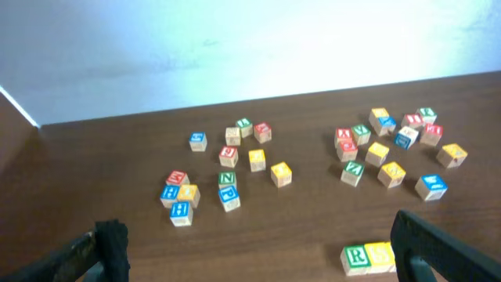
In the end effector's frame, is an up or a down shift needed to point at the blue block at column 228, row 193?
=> down
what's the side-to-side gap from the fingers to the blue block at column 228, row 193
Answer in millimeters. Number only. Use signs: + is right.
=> -40
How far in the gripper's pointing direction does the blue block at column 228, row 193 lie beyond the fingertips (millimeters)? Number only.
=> 297
